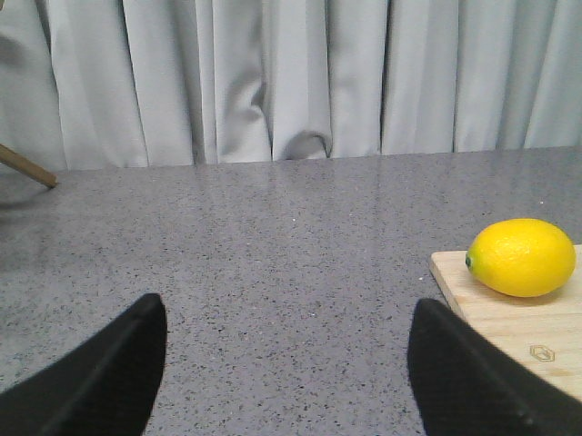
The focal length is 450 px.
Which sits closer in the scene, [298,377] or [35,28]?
[298,377]

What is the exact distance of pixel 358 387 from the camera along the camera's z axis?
33.3 cm

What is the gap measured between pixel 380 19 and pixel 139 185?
0.43m

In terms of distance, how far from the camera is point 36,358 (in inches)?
14.55

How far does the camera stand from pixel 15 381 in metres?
0.35

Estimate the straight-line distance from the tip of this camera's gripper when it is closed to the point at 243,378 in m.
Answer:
0.25

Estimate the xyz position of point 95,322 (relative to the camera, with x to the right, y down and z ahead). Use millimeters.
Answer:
(-176, 110, 406)

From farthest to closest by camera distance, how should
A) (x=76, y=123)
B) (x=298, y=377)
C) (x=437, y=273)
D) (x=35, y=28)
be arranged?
(x=76, y=123) > (x=35, y=28) > (x=437, y=273) > (x=298, y=377)

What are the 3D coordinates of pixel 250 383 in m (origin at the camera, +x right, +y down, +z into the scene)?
(-0.031, 0.139, 0.339)

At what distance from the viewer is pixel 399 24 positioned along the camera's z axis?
0.67m

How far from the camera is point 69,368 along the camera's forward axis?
0.08 metres

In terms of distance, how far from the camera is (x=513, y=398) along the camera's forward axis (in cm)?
7.2

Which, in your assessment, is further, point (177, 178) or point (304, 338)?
point (177, 178)

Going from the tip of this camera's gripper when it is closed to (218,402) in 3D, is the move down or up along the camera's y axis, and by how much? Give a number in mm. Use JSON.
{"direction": "down", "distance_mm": 113}

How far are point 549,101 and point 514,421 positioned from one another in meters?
0.78

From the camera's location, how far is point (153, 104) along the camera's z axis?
675 mm

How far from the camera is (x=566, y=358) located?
1.077 feet

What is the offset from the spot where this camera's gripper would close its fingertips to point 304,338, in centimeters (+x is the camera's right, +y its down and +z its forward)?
(1.1, 8.4, 26.1)

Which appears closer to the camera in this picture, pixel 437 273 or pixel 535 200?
pixel 437 273

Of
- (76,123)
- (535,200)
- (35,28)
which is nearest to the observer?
(535,200)

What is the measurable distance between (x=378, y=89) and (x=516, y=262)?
0.42 m

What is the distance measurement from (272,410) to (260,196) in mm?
338

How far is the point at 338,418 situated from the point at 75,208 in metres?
0.46

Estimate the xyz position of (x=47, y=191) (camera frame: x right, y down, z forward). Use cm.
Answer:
(-35.3, -1.2, 65.5)

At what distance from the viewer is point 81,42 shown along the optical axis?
623 millimetres

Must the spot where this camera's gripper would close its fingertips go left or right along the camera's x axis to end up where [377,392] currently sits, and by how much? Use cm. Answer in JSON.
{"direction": "right", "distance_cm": 6.3}

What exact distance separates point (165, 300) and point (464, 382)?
6.7cm
